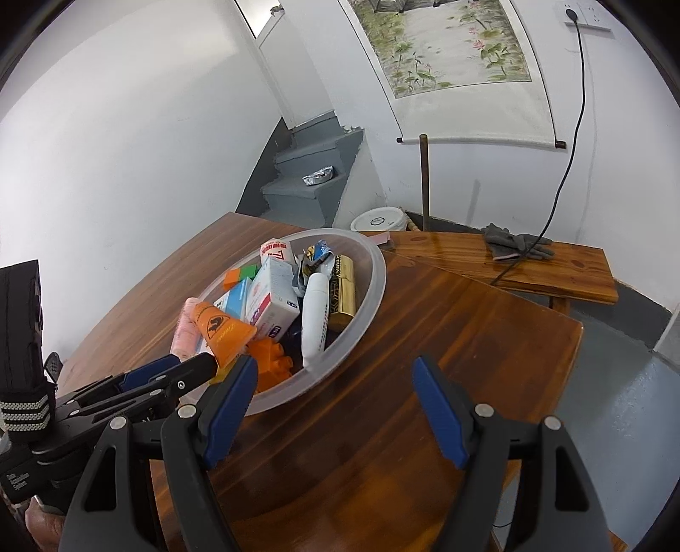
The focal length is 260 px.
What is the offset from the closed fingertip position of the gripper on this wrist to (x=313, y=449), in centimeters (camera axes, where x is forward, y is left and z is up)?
(0.8, 1.4, -6.0)

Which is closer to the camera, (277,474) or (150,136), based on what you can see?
(277,474)

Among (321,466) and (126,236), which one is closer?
(321,466)

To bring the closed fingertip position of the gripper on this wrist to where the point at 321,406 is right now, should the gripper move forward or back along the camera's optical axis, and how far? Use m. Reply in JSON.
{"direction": "forward", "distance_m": 0.031}

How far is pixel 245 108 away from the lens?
5.274 ft

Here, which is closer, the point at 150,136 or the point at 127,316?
the point at 127,316

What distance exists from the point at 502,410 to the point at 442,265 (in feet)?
2.11

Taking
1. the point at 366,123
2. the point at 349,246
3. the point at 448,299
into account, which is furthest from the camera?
the point at 366,123

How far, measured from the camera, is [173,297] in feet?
1.43

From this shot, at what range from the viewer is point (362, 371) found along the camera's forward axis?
0.557 feet

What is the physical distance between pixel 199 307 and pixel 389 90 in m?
1.22

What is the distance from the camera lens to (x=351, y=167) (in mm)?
1326

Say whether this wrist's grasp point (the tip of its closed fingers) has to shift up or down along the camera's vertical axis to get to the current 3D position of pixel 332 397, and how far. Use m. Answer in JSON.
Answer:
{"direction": "down", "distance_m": 0.034}

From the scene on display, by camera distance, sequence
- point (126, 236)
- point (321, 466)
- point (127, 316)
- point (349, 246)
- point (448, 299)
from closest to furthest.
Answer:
point (321, 466)
point (448, 299)
point (349, 246)
point (127, 316)
point (126, 236)

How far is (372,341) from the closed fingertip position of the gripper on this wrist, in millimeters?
64

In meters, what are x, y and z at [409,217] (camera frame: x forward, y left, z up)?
(1.363, -0.411, 0.399)

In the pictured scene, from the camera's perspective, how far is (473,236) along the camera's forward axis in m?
0.74

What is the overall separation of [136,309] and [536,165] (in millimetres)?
1299

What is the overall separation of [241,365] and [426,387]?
7.6 cm

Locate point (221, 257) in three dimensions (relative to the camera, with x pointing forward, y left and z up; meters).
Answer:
(0.484, 0.226, 0.066)

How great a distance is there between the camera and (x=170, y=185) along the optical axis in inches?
60.37

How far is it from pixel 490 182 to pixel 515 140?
0.778 feet

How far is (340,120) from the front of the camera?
133.3 centimetres

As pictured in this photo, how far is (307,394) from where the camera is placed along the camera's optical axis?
171 mm

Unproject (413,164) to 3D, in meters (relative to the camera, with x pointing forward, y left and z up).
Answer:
(1.148, -0.390, 0.619)

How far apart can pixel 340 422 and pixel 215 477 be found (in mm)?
103

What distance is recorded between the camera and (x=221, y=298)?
0.27 metres
